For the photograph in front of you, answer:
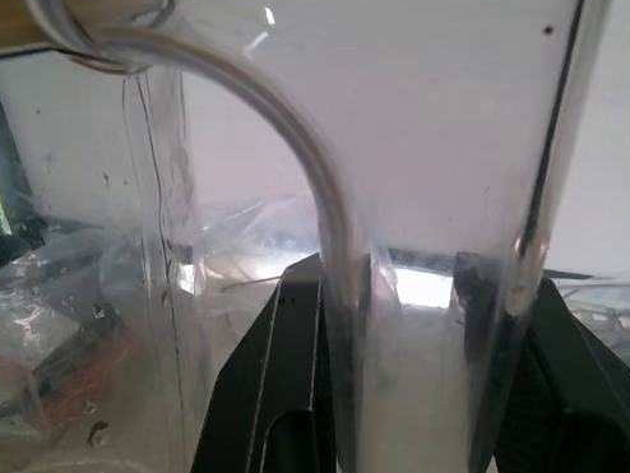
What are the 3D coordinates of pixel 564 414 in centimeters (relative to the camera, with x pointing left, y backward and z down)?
(-2.9, -5.7, 2.1)

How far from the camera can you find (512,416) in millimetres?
67

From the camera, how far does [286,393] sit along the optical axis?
0.198 ft

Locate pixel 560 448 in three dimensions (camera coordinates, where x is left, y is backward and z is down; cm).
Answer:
(-2.9, -5.8, 2.5)

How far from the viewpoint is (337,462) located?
0.07 m

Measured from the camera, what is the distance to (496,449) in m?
0.07

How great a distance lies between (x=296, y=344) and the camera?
0.07 metres

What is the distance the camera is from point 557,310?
0.227ft

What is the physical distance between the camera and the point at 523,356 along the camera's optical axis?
66 mm

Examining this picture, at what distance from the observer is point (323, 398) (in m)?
0.06

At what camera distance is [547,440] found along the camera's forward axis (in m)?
0.06
